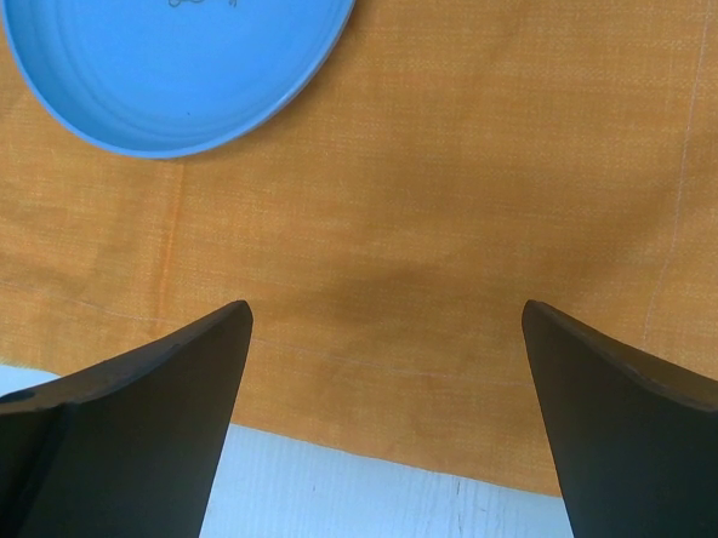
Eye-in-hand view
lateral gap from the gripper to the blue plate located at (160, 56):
left by 0.118 meters
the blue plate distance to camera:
0.246 meters
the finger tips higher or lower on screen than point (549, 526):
higher
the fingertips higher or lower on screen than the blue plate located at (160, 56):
lower
